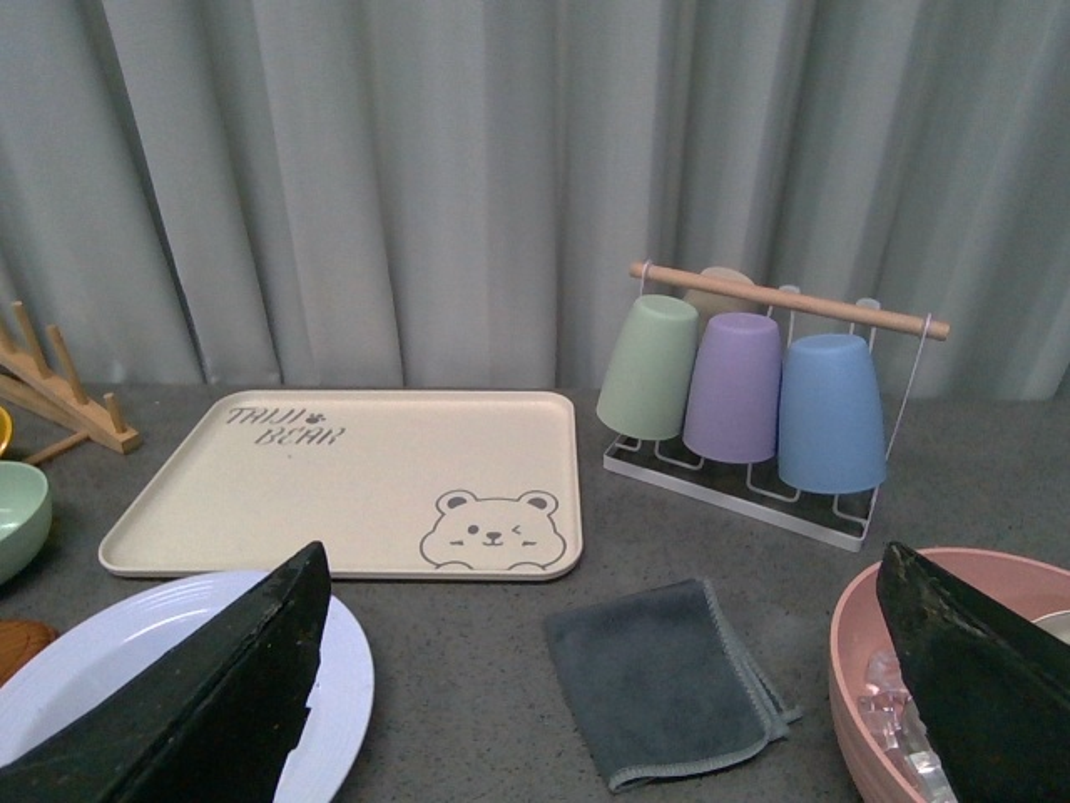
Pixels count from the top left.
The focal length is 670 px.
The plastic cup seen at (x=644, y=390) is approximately 67 mm in width.
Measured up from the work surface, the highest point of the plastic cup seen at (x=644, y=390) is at 164 mm.
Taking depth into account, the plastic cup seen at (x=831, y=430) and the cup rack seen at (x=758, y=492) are 112 mm apart.
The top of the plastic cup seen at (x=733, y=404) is 161 mm above the work surface.
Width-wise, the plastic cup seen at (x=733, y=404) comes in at 67 mm.
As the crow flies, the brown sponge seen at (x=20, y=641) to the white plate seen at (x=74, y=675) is 82 mm.
